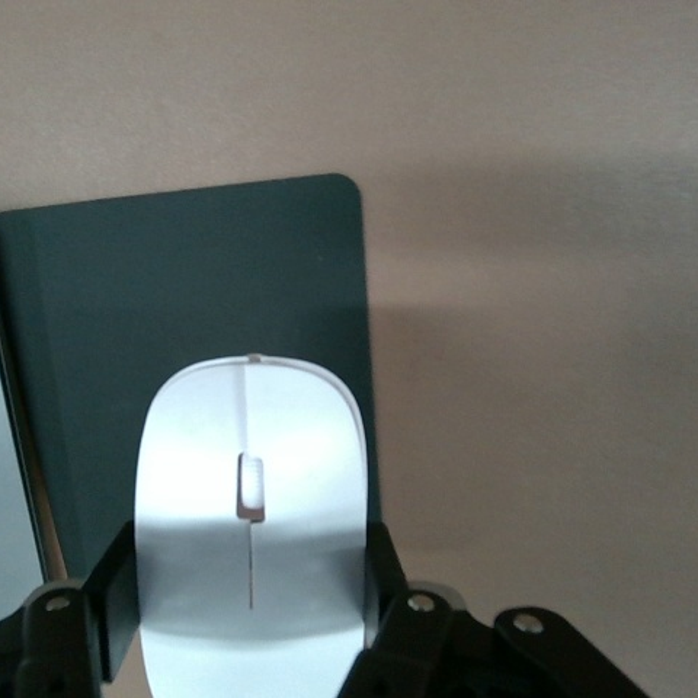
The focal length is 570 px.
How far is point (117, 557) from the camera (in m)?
0.136
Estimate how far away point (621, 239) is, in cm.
21.8
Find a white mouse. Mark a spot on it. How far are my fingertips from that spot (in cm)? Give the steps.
Where the fingertips would meet: at (254, 568), depth ≈ 16.4 cm
White mouse: at (250, 515), depth ≈ 14.4 cm
Ahead = object depth - fingertip depth = 14.4 - 16.4 = -2.0 cm
Right of the fingertips ≈ 0.0 cm
Down from the fingertips ≈ -2.1 cm
Straight-line distance = √(ahead² + right² + down²) = √((-2.0)² + 0.0² + (-2.1)²) = 2.9 cm
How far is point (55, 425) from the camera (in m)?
0.262
